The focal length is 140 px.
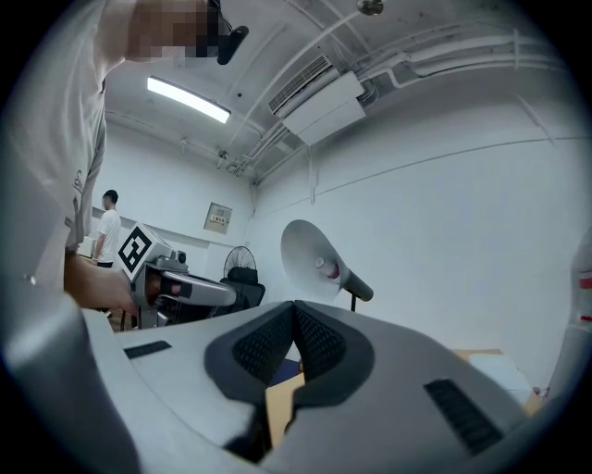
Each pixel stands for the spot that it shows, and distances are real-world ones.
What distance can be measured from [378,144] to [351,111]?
0.478 meters

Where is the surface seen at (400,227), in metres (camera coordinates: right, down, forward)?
(0.795, -0.040, 0.921)

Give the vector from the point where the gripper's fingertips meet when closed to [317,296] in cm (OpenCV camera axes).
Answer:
(5.1, 8.4, 17.4)

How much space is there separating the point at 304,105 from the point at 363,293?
1766 millimetres

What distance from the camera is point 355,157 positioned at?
1.403 m

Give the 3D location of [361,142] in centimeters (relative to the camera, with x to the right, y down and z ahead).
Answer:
(75.6, -106.7, 138.8)

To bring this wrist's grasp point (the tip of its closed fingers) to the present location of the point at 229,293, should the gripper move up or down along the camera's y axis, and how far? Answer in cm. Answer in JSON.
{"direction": "down", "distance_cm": 2.6}

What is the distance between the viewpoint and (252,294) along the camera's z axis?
1.351 m

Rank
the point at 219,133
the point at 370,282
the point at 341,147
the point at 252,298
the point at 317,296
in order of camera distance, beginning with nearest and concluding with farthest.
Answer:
the point at 317,296, the point at 370,282, the point at 252,298, the point at 341,147, the point at 219,133

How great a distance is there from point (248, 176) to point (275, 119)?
157.7 centimetres

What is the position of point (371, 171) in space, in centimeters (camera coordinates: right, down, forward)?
(73.6, -60.3, 122.0)

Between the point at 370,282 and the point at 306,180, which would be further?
the point at 306,180

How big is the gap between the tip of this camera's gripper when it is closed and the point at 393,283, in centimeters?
108.1

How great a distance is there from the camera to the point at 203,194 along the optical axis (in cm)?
241.8

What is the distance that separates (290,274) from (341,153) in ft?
5.841

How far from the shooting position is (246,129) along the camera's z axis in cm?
191.2

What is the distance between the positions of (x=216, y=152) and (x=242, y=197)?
43.47 inches

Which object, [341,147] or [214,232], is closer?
[341,147]

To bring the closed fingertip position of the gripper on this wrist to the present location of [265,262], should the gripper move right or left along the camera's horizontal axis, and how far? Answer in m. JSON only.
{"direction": "left", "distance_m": 0.484}

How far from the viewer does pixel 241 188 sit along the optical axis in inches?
117.86

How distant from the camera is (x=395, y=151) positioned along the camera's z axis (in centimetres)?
105.7

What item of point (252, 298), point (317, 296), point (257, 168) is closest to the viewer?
point (317, 296)

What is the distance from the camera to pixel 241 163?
8.354 ft

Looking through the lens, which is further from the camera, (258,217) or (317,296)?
(258,217)

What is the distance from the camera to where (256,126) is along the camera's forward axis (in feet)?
5.981

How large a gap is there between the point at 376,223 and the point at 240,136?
250.7cm

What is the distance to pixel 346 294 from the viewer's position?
1.101 m
